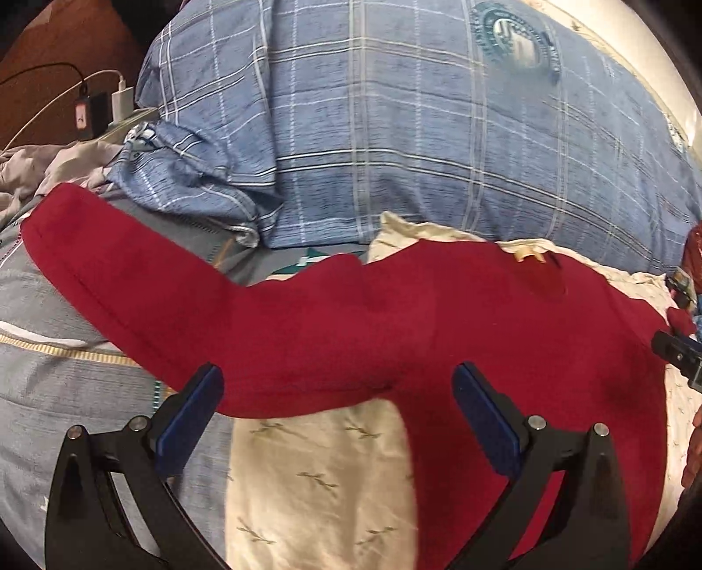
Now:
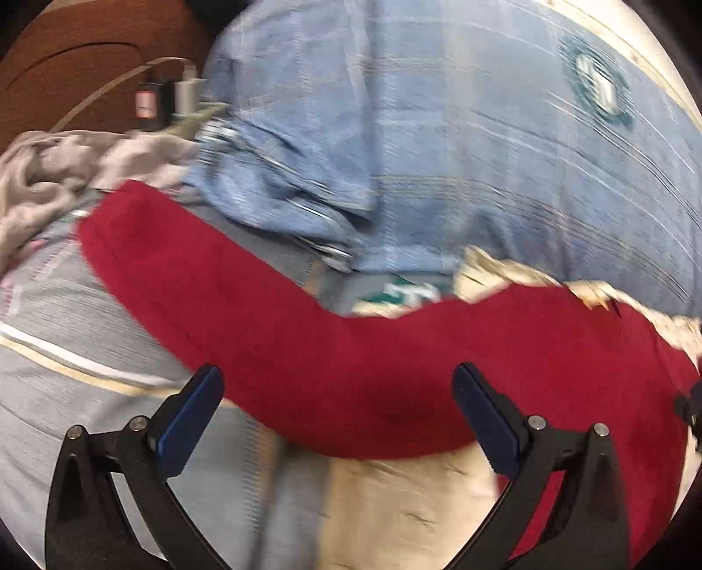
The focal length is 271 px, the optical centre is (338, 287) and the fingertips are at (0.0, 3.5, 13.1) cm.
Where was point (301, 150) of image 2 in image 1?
[209, 140]
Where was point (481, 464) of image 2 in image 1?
[385, 422]
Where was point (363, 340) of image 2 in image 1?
[266, 308]
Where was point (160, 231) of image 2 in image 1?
[86, 224]
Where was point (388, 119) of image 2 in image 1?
[293, 102]
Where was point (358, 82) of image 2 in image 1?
[263, 72]
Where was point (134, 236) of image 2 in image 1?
[64, 230]
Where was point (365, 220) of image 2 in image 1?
[273, 198]
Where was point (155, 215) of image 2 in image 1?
[82, 211]
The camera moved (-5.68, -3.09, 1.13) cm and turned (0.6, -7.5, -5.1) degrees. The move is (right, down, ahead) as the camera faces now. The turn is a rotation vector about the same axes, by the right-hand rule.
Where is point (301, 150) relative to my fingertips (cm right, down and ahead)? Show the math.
In image 1: (209, 140)
Lens distortion: too large to triangulate
Estimated depth: about 26.4 cm
Right of the camera: about -4.0 cm
Down from the camera: about -14.9 cm
Offset = (right, down, depth) - fingertips = (-4.0, -14.9, 26.4) - (0.0, 3.5, 13.1) = (-4.0, -18.4, 13.3) cm
Between the fingers? no
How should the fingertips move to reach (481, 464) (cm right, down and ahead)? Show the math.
In image 1: (385, 422)
Lens distortion: too large to triangulate
Estimated depth: about 14.2 cm
Right of the camera: about 10.2 cm
Down from the camera: about 12.6 cm
Offset = (right, down, depth) - fingertips = (10.2, 12.6, 14.2) - (0.0, 3.5, 13.1) = (10.2, 9.1, 1.1) cm
Between the fingers? no
